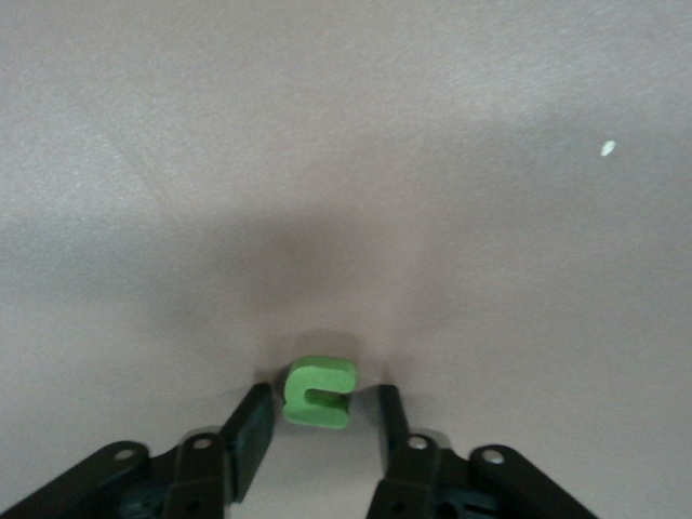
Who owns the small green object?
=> The photo can't show who owns it.
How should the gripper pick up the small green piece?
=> Close both fingers gently on its sides.
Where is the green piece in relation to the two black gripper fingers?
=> It is between the tips of the two black fingers.
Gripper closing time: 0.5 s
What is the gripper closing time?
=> 0.5 s
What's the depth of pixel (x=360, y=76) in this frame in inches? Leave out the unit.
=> 5.0
